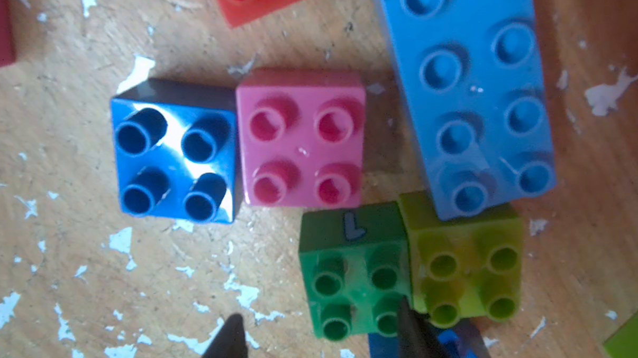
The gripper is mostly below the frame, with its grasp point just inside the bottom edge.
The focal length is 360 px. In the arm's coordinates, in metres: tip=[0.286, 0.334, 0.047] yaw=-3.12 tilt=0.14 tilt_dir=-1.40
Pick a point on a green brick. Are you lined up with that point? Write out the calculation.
Green brick: pixel (353, 242)
Going straight down, the gripper lands at: (327, 307)
Offset right in the image ~ 0.006 m
Offset up in the image ~ 0.018 m
Image right, in the arm's axes = (cos(yaw), sin(yaw)) = (cos(-3.12), sin(-3.12)) = (-1.000, -0.022)
Image up, in the arm's axes = (-sin(yaw), cos(yaw)) = (0.022, -1.000)
Move = offset right * image right + offset up * image up = 0.006 * (-1.000, -0.022) + 0.018 * (0.022, -1.000) = (-0.006, -0.018) m
New position = tip + move = (0.286, 0.334) + (-0.006, -0.018) = (0.280, 0.316) m
Length of the move = sqrt((-0.006)**2 + (-0.018)**2) = 0.019 m
Lined up (within 0.02 m)? 0.019 < 0.02, so yes
